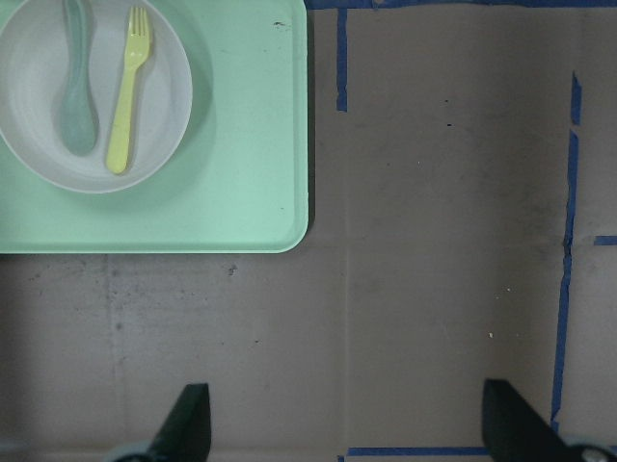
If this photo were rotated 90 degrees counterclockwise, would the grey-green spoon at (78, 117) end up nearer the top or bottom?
bottom
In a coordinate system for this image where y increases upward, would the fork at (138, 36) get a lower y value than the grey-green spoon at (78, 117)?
no
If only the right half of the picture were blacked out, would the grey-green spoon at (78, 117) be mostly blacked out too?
no
